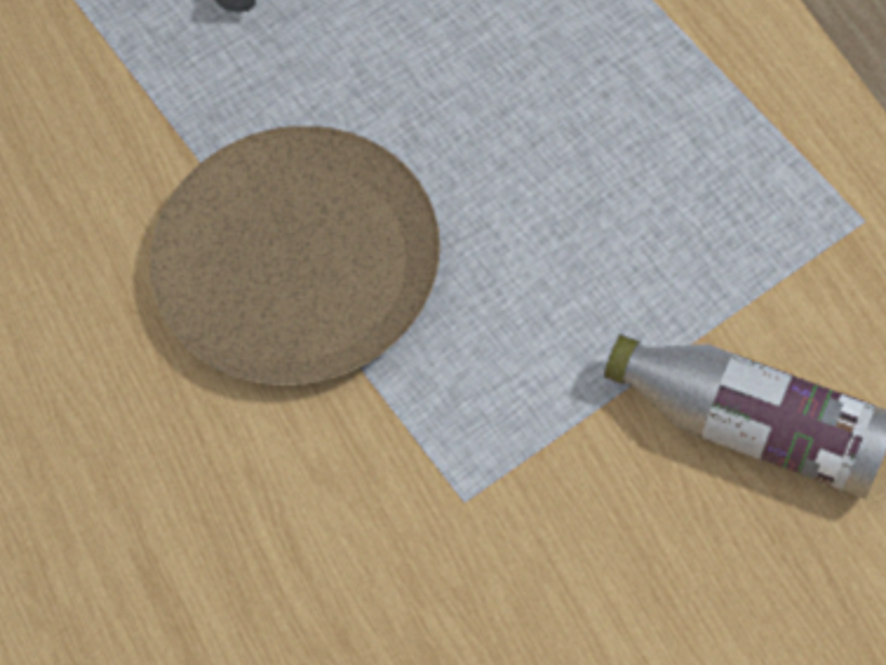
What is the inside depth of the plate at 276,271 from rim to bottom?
1.6 centimeters.

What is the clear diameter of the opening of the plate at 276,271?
19.4 centimeters.

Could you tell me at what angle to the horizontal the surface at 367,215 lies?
0°.

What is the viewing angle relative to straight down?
25°.

